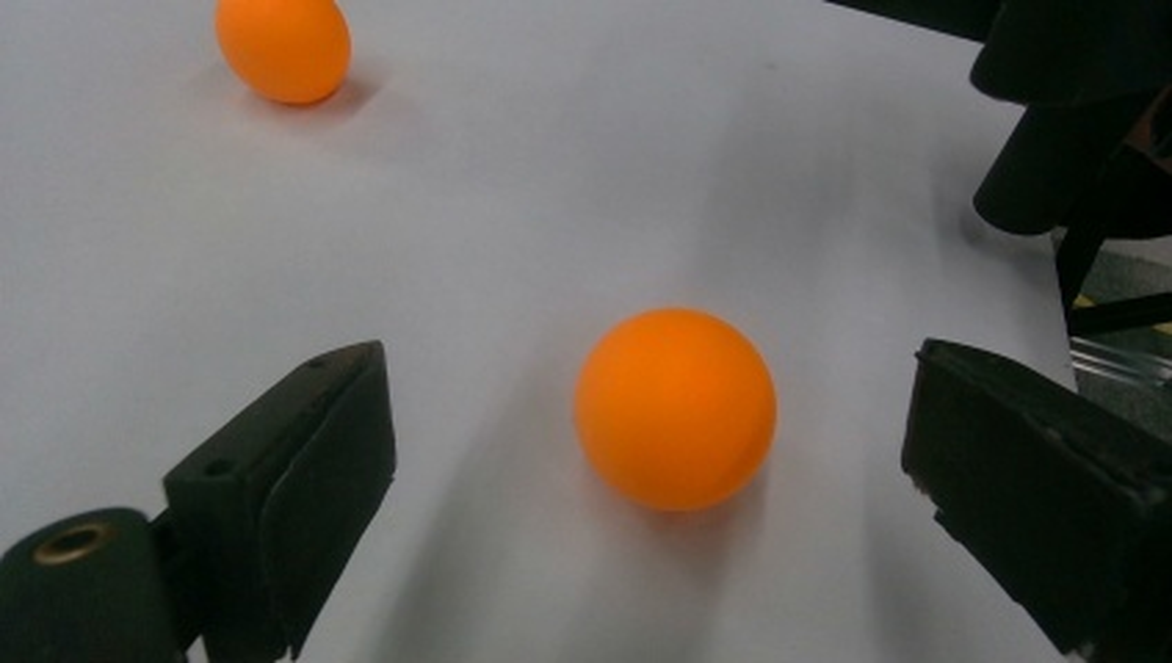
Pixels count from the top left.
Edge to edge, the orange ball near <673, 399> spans 4 centimetres.
